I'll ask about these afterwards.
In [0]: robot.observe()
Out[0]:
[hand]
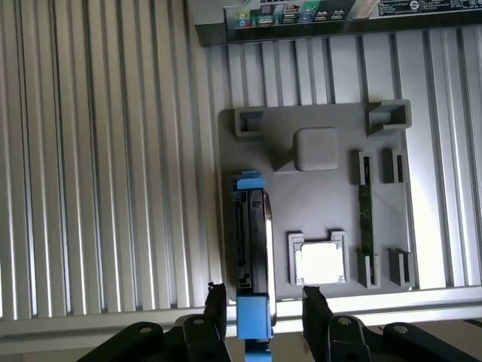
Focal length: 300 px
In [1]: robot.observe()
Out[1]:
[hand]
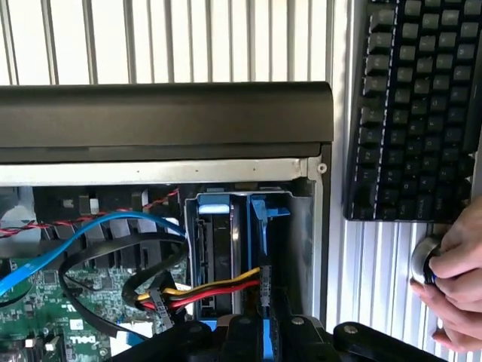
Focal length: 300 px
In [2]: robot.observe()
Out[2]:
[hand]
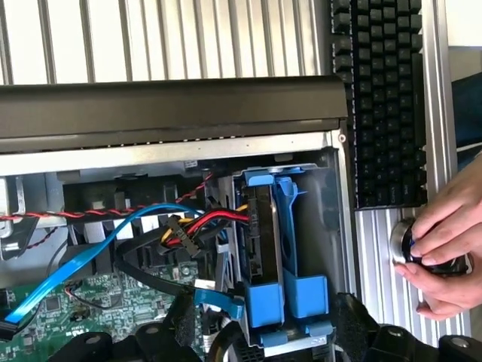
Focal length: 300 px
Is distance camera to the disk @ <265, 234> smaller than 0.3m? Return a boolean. true
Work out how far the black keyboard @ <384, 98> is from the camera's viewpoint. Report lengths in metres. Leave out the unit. 0.355
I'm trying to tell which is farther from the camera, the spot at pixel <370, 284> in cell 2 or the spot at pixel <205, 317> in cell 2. spot at pixel <370, 284> in cell 2
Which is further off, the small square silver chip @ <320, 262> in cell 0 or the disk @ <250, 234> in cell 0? small square silver chip
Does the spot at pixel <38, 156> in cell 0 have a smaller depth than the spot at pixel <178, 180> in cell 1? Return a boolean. false
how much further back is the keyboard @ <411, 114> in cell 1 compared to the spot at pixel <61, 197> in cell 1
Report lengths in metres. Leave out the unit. 0.068
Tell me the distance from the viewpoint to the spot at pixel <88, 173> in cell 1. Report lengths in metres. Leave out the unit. 0.143
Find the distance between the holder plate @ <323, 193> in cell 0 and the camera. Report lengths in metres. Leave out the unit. 0.331
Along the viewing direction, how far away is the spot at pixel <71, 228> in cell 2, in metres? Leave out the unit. 0.217
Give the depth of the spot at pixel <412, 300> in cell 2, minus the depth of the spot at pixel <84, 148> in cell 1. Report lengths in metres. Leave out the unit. 0.259
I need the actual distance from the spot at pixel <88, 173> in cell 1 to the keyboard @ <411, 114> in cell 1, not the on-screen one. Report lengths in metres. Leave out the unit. 0.281
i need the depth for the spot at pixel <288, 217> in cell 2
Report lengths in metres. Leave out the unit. 0.222
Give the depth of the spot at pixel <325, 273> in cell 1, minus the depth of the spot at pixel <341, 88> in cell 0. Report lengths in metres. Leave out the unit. -0.187
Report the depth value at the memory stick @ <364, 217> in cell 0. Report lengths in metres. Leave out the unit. 0.319
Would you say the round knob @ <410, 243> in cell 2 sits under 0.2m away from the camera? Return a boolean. false
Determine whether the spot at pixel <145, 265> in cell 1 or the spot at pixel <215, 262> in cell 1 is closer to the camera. spot at pixel <215, 262> in cell 1
